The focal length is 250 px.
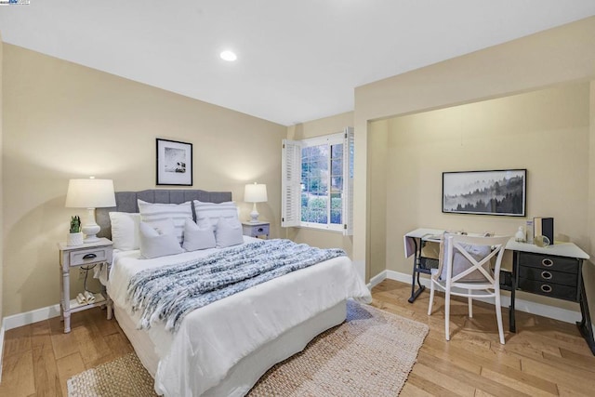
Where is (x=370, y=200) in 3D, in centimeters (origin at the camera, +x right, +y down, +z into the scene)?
(97, 2, 336)

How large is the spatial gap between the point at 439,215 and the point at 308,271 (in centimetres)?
232

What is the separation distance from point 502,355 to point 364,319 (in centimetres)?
113

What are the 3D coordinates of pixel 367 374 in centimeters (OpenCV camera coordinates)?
(51, 128, 184)

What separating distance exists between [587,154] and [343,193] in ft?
8.74

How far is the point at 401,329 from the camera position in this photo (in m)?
2.45

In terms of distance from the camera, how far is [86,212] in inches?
108

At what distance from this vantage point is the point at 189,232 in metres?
2.79

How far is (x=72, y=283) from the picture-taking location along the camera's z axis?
2697 millimetres

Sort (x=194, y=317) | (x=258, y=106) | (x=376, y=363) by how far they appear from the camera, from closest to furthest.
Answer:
(x=194, y=317)
(x=376, y=363)
(x=258, y=106)

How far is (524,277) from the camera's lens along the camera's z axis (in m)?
2.39

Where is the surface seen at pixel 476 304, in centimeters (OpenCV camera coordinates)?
(215, 127, 304)

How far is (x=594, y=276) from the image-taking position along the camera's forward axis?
228 cm

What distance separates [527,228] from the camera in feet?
9.16

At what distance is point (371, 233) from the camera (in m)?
3.45

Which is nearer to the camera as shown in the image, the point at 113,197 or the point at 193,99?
the point at 113,197

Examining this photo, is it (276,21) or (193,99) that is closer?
(276,21)

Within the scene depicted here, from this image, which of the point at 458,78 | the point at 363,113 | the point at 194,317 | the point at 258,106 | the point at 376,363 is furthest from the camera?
the point at 258,106

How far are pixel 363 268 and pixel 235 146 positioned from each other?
2733 millimetres

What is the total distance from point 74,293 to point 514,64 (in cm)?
483

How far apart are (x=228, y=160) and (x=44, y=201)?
221 cm

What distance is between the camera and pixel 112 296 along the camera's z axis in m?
2.31

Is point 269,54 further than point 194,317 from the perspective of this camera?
Yes
